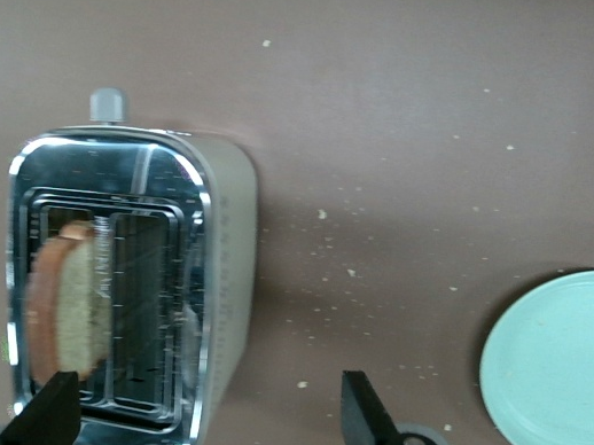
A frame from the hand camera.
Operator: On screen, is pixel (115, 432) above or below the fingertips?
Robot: Below
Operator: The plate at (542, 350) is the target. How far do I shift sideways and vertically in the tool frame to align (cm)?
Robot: Right: 30 cm, then down: 9 cm
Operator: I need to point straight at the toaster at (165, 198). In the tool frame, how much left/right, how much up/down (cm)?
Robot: Left: 4 cm, then up: 6 cm
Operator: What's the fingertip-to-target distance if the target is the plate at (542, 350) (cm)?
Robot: About 40 cm
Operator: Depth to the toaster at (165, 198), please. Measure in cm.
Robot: About 28 cm
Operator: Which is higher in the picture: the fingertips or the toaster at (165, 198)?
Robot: The toaster at (165, 198)
